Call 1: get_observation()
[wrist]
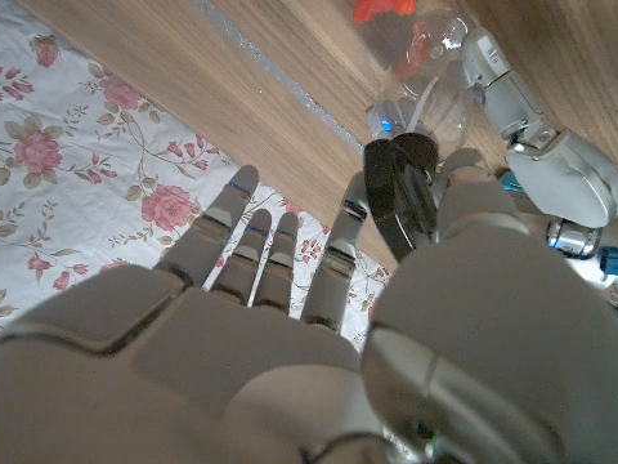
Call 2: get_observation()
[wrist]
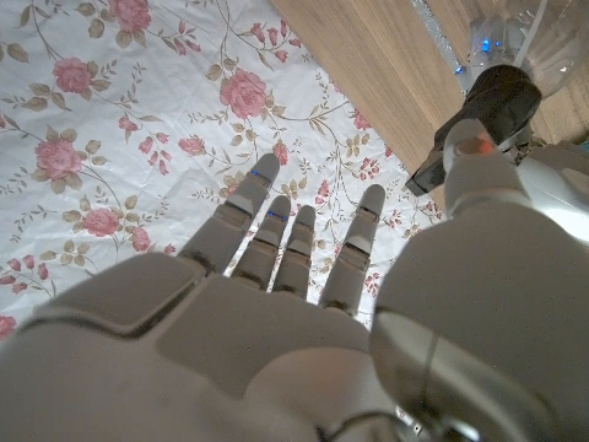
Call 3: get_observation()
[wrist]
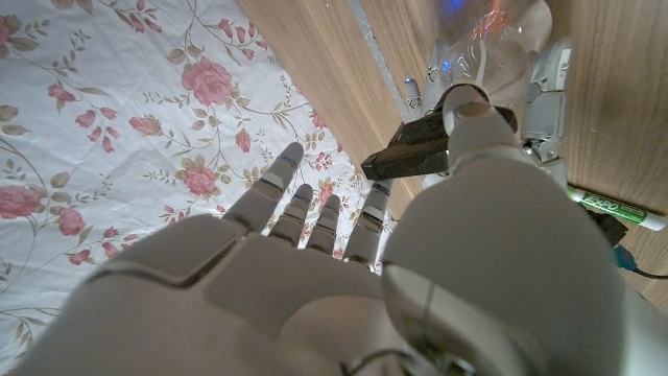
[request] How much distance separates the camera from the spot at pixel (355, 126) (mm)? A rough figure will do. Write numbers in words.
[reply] five hundred fifty-two millimetres
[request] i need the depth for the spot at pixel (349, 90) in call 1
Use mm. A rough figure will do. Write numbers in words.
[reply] three hundred forty millimetres
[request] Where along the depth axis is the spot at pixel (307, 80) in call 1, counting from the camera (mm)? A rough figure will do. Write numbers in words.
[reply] three hundred forty-eight millimetres
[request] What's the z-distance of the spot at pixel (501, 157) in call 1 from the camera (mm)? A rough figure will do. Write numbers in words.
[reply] three hundred forty-seven millimetres
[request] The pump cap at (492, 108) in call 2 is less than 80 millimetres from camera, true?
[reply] no
